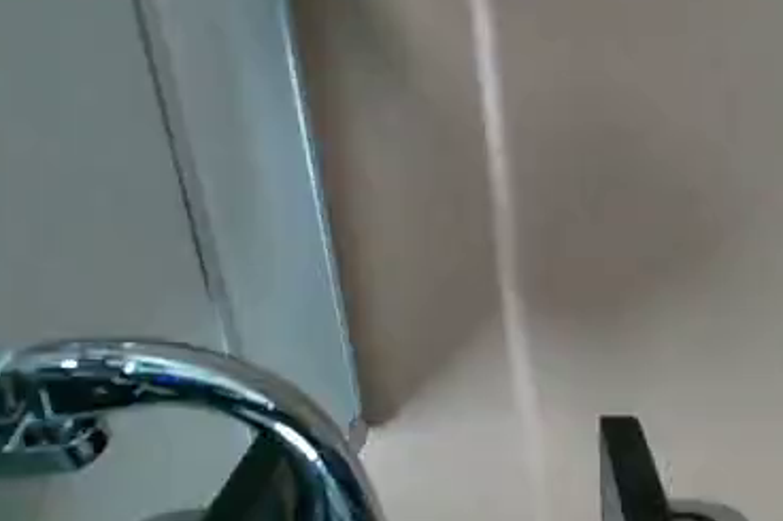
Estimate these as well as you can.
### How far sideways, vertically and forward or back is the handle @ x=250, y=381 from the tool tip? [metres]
left 0.034; up 0.019; back 0.016

